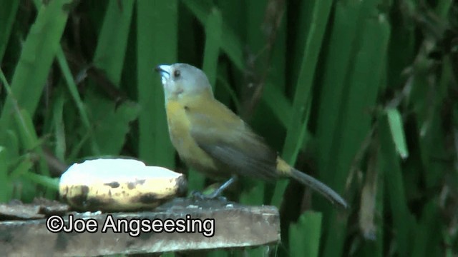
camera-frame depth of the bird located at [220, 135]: 40.1 inches
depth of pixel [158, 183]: 30.3 inches
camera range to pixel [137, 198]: 30.1 inches
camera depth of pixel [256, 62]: 40.9 inches
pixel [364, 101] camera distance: 40.7 inches
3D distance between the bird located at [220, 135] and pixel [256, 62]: 2.5 inches
